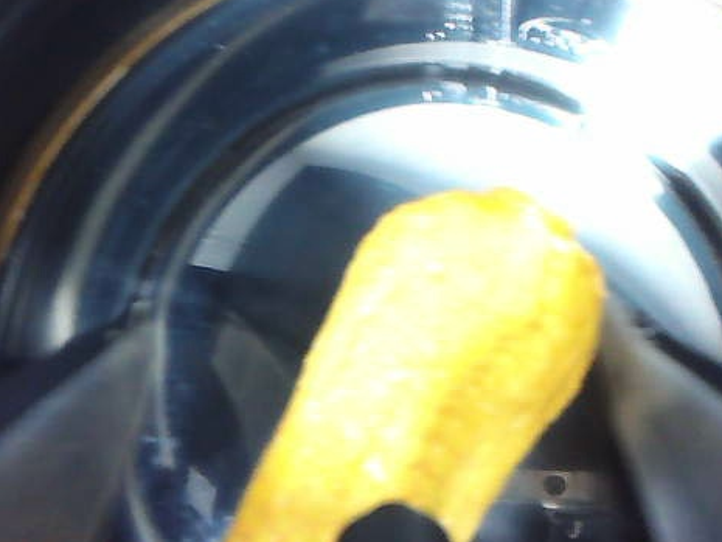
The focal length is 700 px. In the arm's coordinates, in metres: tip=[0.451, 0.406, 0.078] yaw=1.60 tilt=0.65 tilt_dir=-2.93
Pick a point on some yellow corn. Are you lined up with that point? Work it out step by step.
Yellow corn: at (447, 333)
Spot straight below the gripper: (381, 323)
Offset right in the image ≈ 0.013 m
Offset up in the image ≈ -0.003 m
Image right, in the arm's axes = (cos(yaw), sin(yaw)) = (cos(1.60), sin(1.60)) = (-0.029, 1.000)
Image up, in the arm's axes = (-sin(yaw), cos(yaw)) = (-1.000, -0.029)
Move = offset right · image right + offset up · image up = 0.013 · (-0.029, 1.000) + (-0.003) · (-1.000, -0.029) = (0.003, 0.013) m
Goal = tip + move = (0.451, 0.406) + (0.003, 0.013) = (0.454, 0.419) m
Distance to move = √(0.003² + 0.013²) = 0.013 m
Lined up (within 0.02 m)? 0.013 < 0.02, so yes
